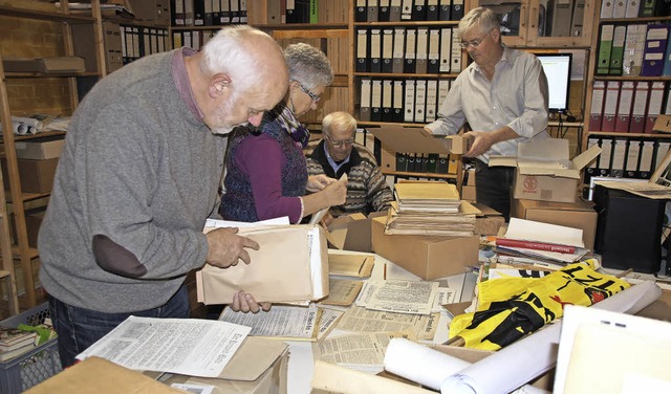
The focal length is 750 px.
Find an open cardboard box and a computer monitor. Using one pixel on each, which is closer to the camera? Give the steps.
Open cardboard box: pixel (546, 170), depth ≈ 265.3 cm
Computer monitor: pixel (557, 79), depth ≈ 402.9 cm
Comparison: 265.3 < 402.9
Closer: open cardboard box
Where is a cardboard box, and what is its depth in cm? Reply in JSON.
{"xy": [425, 252], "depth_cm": 231.8}
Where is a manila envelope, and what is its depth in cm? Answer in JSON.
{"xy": [273, 268], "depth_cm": 195.1}
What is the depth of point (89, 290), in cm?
185.4
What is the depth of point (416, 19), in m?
4.202
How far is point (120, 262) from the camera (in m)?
1.728
